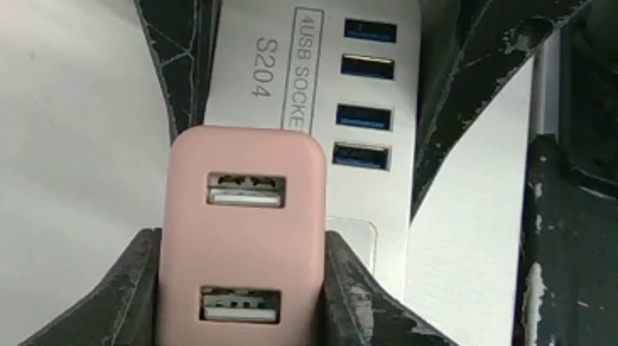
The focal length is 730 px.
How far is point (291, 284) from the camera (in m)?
0.11
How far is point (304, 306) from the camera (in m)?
0.11
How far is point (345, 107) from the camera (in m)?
0.17
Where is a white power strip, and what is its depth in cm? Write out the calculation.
Position in the image: (318, 32)
Edges: (207, 120), (414, 134)
Apparent size = √((414 - 207)² + (134 - 120)²) = 207 px
Physical size ≈ 4.7 cm
Depth = focal length · physical size / apparent size = 730 · 4.7 / 207 = 16.6 cm
